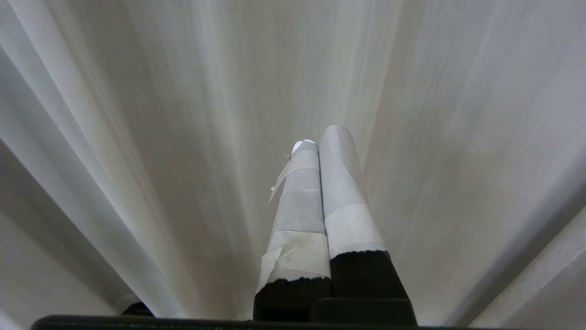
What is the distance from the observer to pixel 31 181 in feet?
1.168

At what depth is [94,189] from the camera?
1.237ft

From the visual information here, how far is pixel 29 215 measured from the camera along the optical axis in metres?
0.380

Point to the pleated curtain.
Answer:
[183,137]

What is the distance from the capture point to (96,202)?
391 millimetres

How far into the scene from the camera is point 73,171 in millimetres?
356
